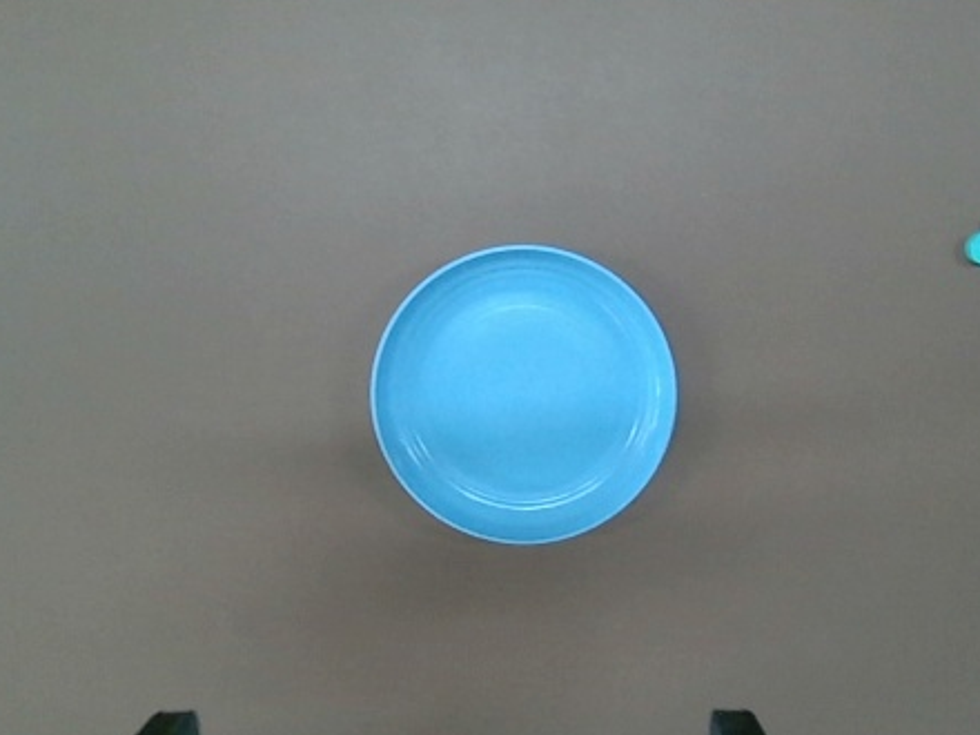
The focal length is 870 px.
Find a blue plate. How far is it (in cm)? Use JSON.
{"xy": [524, 397], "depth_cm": 58.0}
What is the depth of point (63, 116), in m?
0.554
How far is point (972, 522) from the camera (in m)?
0.600
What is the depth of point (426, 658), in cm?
62.4
